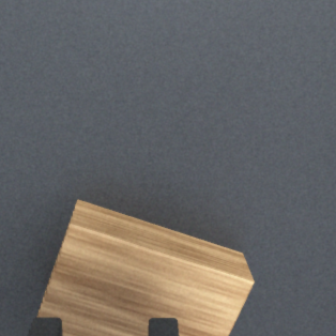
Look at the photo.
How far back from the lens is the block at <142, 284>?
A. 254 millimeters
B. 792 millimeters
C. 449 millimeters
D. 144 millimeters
D
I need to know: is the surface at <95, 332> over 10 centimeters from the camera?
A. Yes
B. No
A
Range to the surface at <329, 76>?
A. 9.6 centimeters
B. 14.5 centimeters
B
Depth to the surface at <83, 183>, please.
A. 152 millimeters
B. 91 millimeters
A
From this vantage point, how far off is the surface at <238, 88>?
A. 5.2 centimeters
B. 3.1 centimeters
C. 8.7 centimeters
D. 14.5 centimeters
D
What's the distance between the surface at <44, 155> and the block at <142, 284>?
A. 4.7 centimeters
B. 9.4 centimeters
A
